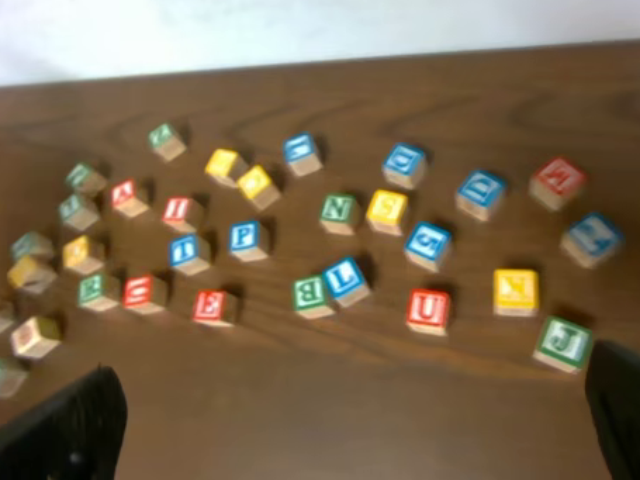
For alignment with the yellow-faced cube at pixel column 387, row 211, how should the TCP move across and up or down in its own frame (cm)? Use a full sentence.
In the gripper's own frame, pointing the fingers straight at the yellow-faced cube at pixel column 387, row 211 calls for a shift of 4.2 centimeters to the right and 9.3 centimeters down.
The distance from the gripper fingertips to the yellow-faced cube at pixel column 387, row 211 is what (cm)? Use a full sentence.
The separation between the fingertips and the yellow-faced cube at pixel column 387, row 211 measures 33.3 centimeters.
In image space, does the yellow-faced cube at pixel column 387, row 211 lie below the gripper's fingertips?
No.
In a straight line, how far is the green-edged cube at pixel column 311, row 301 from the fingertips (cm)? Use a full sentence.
From the end effector fingertips to the green-edged cube at pixel column 311, row 301 it is 31.5 centimeters.
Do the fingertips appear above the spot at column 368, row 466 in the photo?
Yes.
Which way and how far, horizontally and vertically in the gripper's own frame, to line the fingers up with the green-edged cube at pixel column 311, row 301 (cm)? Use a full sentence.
In the gripper frame, pointing the fingers straight at the green-edged cube at pixel column 311, row 301 calls for a shift of 2.7 centimeters to the left and 16.1 centimeters down.
